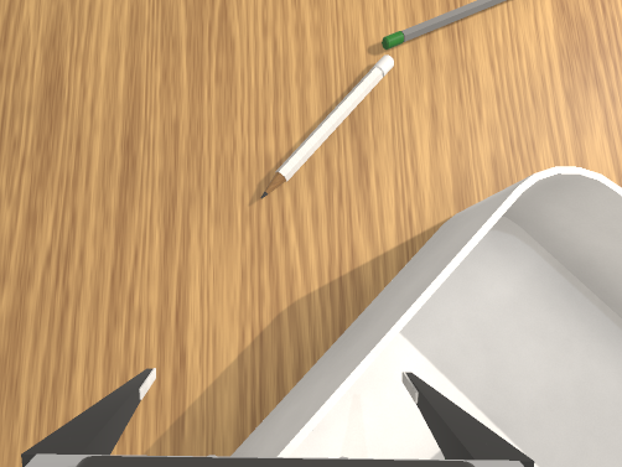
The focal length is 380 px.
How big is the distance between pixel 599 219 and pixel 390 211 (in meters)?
0.10

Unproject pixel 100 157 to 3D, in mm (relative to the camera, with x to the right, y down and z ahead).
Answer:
(-131, -46, 229)

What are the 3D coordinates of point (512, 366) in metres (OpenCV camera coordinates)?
(0.118, 0.079, 0.233)

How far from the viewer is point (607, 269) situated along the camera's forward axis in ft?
0.75

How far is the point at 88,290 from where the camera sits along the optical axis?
0.21 metres

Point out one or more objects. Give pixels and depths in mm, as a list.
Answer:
- pencil (330, 124): 244 mm

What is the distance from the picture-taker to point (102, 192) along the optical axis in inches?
8.83

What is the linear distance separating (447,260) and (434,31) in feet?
0.61

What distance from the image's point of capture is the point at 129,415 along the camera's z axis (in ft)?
0.43

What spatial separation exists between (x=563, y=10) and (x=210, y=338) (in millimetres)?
336

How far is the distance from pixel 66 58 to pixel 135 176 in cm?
9.3

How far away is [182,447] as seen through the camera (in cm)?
20.1

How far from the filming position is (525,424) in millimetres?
227

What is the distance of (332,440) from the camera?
210 mm

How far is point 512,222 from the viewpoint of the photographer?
0.25 metres
